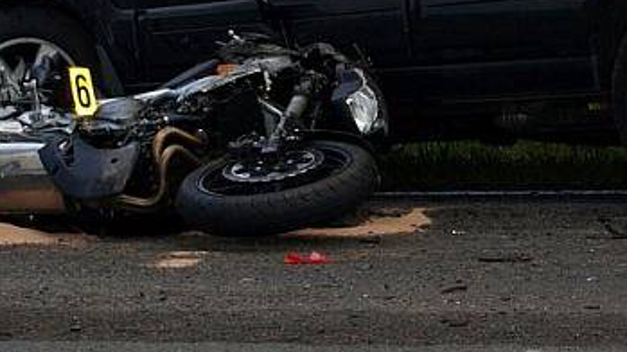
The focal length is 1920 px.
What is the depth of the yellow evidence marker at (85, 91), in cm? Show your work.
Edges: (76, 66), (87, 116)
Actual span parallel to the image plane ≈ 22.8 cm
Apparent span = √((87 - 76)² + (116 - 66)²) = 51 px
Depth = focal length · actual span / apparent span = 1920 · 22.8 / 51 = 858.4 cm
